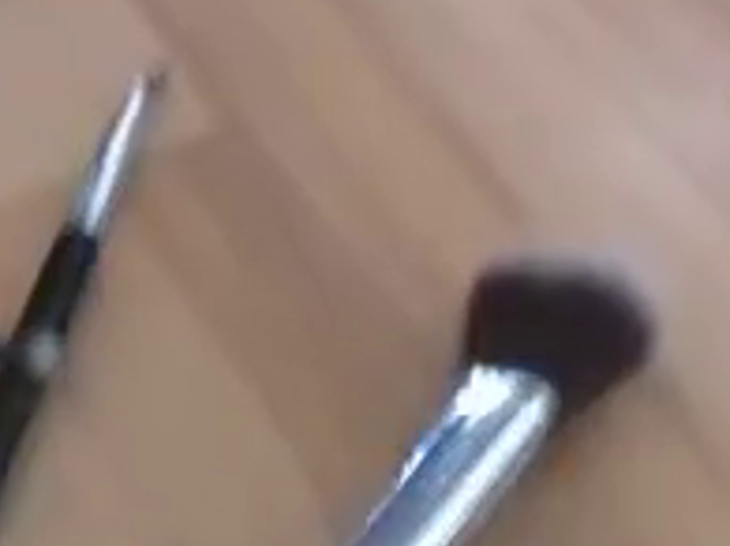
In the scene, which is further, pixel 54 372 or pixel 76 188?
pixel 76 188

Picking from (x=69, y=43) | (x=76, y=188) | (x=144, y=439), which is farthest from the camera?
(x=69, y=43)

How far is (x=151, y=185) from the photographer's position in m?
0.18

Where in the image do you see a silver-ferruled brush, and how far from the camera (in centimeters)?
[428,521], 14.1 centimeters

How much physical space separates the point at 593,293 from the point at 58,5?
0.337 ft

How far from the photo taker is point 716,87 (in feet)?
0.69

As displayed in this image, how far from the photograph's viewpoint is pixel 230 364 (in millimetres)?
162

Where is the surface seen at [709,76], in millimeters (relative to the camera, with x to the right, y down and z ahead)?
(57, -32, 212)

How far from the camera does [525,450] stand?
0.15 meters

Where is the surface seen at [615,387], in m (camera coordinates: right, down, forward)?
(0.033, 0.016, 0.164)

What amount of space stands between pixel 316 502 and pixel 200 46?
0.09 metres

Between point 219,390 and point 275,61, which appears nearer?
point 219,390

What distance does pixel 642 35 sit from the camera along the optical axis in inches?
8.55

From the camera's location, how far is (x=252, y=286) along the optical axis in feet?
0.56

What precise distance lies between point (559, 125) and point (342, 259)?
0.05 metres

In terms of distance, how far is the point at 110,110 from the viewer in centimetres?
19.1

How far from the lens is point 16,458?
15.0 cm
